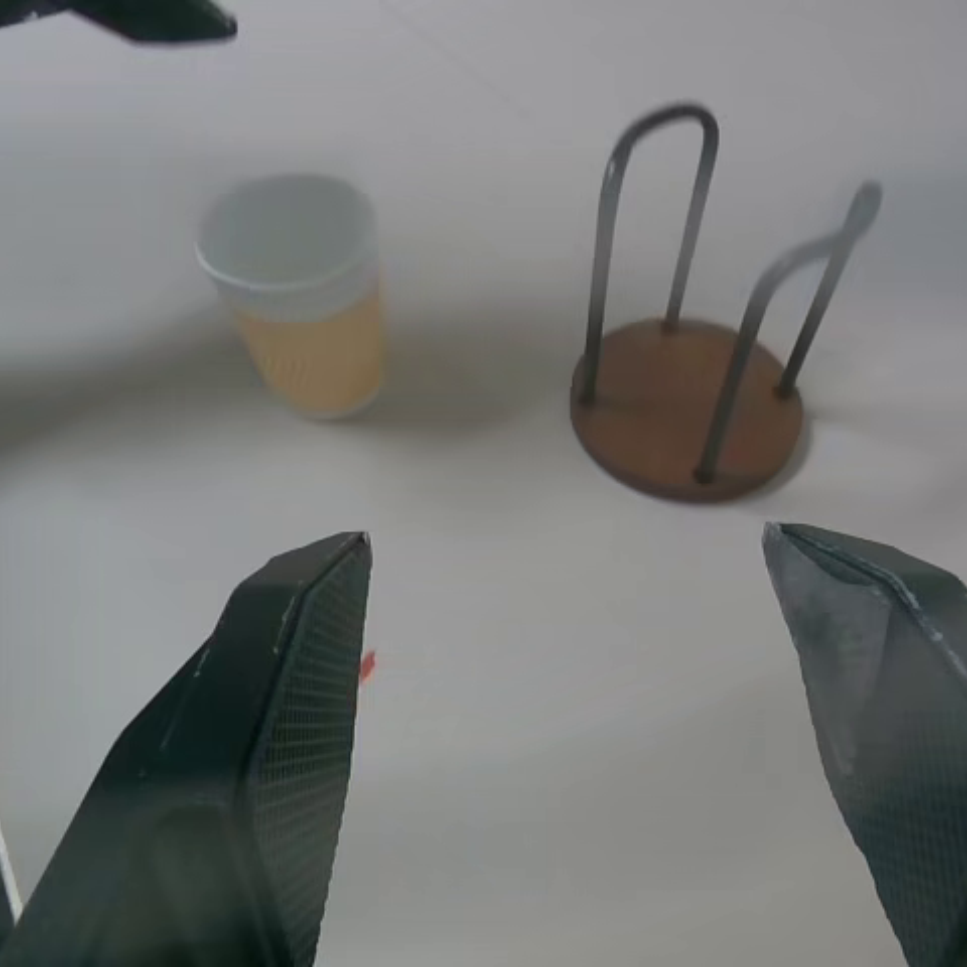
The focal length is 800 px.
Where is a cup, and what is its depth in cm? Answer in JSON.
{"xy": [299, 287], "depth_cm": 29.7}
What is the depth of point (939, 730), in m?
0.066
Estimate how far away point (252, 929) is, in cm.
6.2
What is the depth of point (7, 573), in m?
0.320
